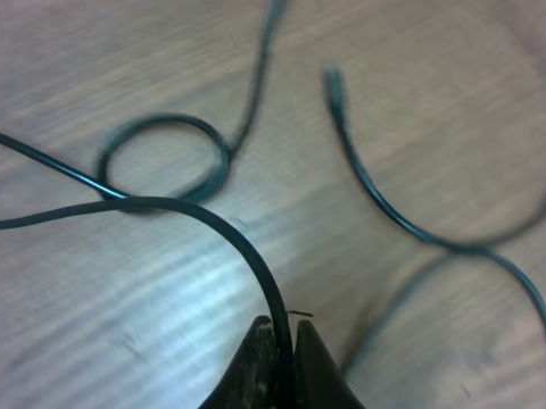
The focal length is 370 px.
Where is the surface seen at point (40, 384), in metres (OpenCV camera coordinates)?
(-0.111, 0.086, 0.181)

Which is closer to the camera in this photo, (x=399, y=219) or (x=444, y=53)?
(x=399, y=219)

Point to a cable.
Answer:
[193, 213]

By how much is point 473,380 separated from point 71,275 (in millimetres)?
213

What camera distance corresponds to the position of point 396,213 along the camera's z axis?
0.655ft

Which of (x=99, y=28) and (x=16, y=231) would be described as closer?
(x=16, y=231)

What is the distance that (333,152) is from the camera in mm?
208

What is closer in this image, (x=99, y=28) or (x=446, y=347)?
(x=446, y=347)

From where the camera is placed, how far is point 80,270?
0.632 feet

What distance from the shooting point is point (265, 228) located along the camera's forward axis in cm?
19.9

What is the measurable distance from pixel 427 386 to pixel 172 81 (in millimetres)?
216

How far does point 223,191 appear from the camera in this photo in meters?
0.202

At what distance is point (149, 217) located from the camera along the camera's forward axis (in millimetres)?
199

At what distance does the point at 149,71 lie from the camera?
216 mm

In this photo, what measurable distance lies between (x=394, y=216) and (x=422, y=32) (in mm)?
122

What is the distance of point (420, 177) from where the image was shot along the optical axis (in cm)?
20.6

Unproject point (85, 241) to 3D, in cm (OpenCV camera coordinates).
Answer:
(-9.6, 1.9, 19.6)
